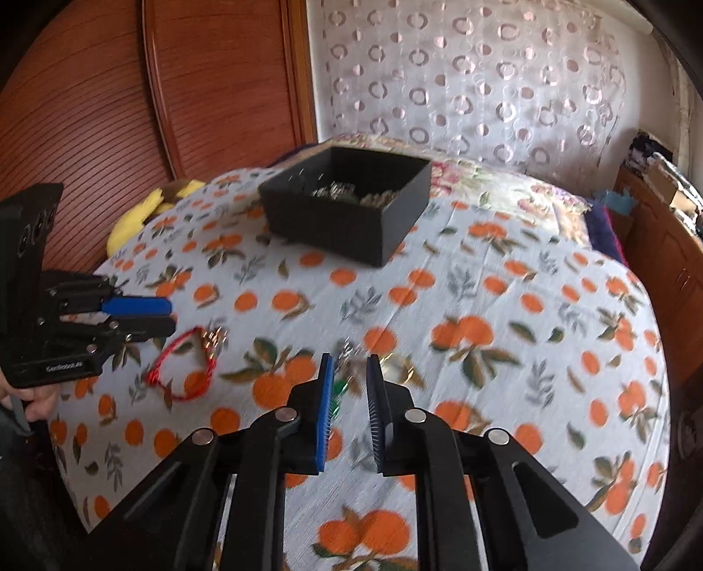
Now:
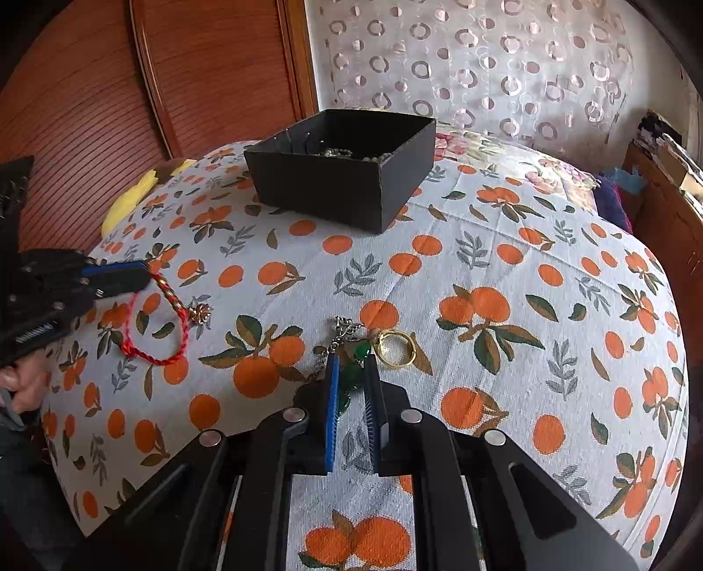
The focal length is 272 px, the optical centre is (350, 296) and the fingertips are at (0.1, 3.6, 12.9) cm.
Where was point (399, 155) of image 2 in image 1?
[398, 199]
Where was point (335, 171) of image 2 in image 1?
[341, 212]
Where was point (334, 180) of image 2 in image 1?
[340, 220]
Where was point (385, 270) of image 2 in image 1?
[385, 301]
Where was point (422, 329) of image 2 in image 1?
[416, 352]
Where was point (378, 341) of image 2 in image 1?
[379, 363]
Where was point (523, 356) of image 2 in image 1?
[505, 374]
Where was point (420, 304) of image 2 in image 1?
[416, 331]
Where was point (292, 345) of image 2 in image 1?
[304, 365]
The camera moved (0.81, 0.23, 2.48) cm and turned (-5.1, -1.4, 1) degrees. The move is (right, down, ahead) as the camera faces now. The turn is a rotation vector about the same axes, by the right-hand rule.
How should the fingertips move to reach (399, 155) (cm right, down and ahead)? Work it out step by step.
Same point in image 1: (398, 199)
Lens distortion: too large to triangulate
Estimated depth ≈ 16.2 cm
Right of the camera ≈ 3.3 cm
Down from the camera ≈ -9.5 cm
Offset = (right, down, depth) - fingertips = (3.3, -9.5, 16.2) - (0.1, 3.6, 12.9) = (3.2, -13.1, 3.3) cm
Would closing now pinch that exact spot? no
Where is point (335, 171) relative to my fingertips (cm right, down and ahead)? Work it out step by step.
Same point in image 1: (341, 212)
Lens distortion: too large to triangulate
Estimated depth ≈ 16.4 cm
Right of the camera ≈ -1.0 cm
Down from the camera ≈ -8.2 cm
Offset = (right, down, depth) - fingertips = (-1.0, -8.2, 16.4) - (0.1, 3.6, 12.9) = (-1.1, -11.8, 3.5) cm
Would closing now pinch that exact spot? no
